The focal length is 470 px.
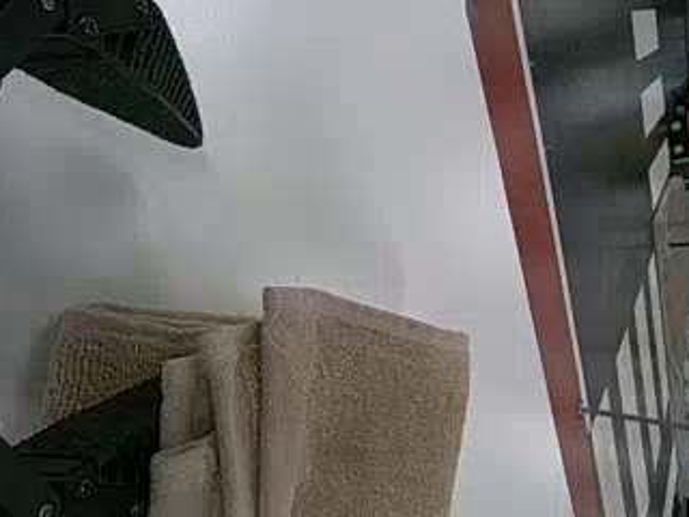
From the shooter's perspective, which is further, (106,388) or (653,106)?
(653,106)

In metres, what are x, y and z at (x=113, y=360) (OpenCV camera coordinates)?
(-0.084, 0.037, 0.177)

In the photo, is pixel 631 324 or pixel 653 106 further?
pixel 653 106

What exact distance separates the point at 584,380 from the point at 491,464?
3.223m

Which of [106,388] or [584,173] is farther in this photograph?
[584,173]

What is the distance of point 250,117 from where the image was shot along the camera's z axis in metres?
0.234

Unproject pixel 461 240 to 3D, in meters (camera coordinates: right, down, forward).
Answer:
(0.098, -0.015, 0.382)

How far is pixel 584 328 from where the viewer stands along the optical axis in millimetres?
3199

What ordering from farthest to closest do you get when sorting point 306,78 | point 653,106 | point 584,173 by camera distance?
point 653,106 → point 584,173 → point 306,78

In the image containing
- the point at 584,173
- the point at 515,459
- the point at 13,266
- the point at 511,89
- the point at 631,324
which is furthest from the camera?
the point at 631,324

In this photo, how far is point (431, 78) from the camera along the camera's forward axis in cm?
35.5

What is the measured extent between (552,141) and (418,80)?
2937 millimetres

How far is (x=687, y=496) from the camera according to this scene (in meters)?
6.279

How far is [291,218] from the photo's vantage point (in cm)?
25.2

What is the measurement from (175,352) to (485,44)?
250.1cm

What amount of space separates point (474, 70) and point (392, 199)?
179 mm

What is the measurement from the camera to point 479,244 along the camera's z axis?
405 mm

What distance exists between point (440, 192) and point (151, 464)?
0.881 feet

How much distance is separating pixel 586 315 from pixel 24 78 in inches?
143.97

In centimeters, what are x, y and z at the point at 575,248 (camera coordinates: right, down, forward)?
(162.7, -6.8, 314.5)

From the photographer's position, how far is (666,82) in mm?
6523

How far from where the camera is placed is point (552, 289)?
2804 mm

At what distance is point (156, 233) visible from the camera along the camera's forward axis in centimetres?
19.8
